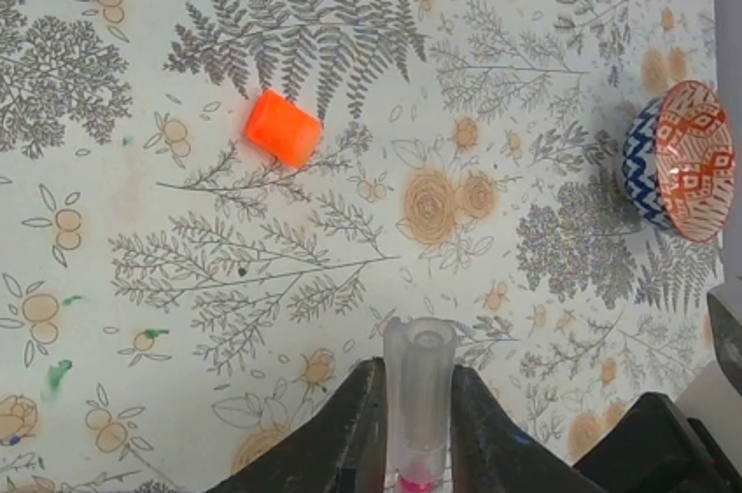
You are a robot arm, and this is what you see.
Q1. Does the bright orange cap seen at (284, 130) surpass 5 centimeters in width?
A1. no

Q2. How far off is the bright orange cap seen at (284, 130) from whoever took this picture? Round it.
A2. roughly 32 centimeters

